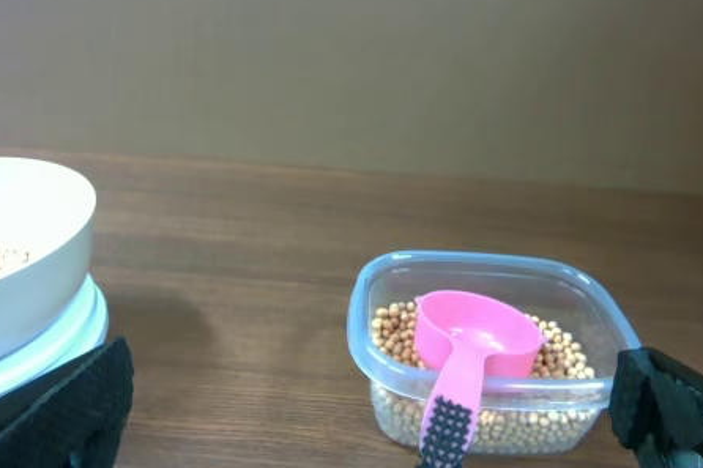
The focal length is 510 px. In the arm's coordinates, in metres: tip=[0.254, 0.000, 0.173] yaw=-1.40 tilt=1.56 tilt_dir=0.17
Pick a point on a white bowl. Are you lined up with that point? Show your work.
White bowl: pixel (13, 202)
Where the gripper would land if lowered straight down: below the image
Error right in the image ≈ -0.250 m
Error up in the image ≈ 0.241 m
Image right, in the arm's axes = (cos(yaw), sin(yaw)) = (cos(-1.40), sin(-1.40)) = (0.170, -0.985)
Image up, in the arm's axes = (-sin(yaw), cos(yaw)) = (0.985, 0.170)
Move = error right × image right + error up × image up = -0.250 × (0.170, -0.985) + 0.241 × (0.985, 0.170) = (0.195, 0.287) m
New position = tip + move = (0.254, 0.000) + (0.195, 0.287) = (0.449, 0.287) m
Distance to move = √(0.195² + 0.287²) = 0.347 m
Lined up (within 0.02 m)? 0.347 ≥ 0.02, so no
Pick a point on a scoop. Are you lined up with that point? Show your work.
Scoop: pixel (475, 323)
Where the gripper would land if lowered straight down: below the image
Error right in the image ≈ 0.070 m
Error up in the image ≈ 0.185 m
Image right, in the arm's axes = (cos(yaw), sin(yaw)) = (cos(-1.40), sin(-1.40)) = (0.170, -0.985)
Image up, in the arm's axes = (-sin(yaw), cos(yaw)) = (0.985, 0.170)
Move = error right × image right + error up × image up = 0.070 × (0.170, -0.985) + 0.185 × (0.985, 0.170) = (0.194, -0.038) m
New position = tip + move = (0.254, 0.000) + (0.194, -0.038) = (0.448, -0.038) m
Distance to move = √(0.194² + (-0.038)²) = 0.198 m
Lined up (within 0.02 m)? 0.198 ≥ 0.02, so no
